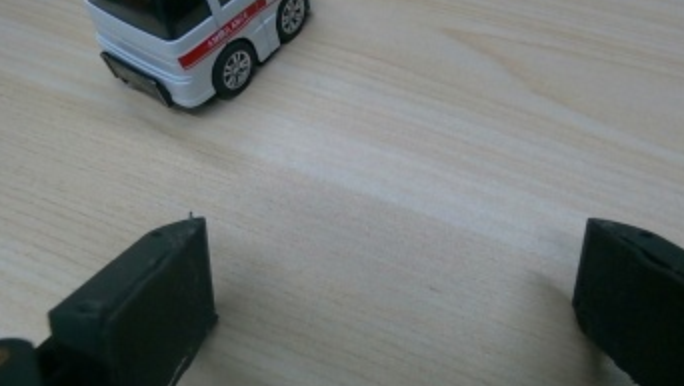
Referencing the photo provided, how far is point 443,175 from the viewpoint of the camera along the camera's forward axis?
117mm

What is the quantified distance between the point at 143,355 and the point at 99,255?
0.185 ft

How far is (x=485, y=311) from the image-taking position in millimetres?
98

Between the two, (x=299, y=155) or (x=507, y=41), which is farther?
(x=507, y=41)

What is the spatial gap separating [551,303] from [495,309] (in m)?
0.013

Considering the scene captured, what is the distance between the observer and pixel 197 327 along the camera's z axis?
0.080 meters

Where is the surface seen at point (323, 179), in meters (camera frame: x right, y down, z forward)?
(-0.005, -0.004, 0.118)

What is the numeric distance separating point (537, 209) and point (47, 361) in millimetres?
106

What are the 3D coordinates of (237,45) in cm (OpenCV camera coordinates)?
(-3.0, -4.2, 12.5)

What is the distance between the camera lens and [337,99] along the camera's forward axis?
5.22 inches

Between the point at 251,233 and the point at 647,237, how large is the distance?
0.084m

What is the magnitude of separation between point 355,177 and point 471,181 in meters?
0.031

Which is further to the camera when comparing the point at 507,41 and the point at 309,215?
the point at 507,41

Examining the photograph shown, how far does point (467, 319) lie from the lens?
3.82 inches

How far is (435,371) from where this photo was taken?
3.60 inches

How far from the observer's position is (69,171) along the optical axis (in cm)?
12.2

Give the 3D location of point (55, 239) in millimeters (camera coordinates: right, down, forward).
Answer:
(-73, 12, 111)

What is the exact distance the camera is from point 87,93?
0.137 m

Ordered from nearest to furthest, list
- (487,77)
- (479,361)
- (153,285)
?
(153,285), (479,361), (487,77)

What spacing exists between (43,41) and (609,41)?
189 millimetres

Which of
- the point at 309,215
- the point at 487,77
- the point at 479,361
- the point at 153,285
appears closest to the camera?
the point at 153,285

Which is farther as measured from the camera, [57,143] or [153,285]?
[57,143]

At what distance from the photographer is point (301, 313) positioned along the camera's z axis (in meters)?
0.099
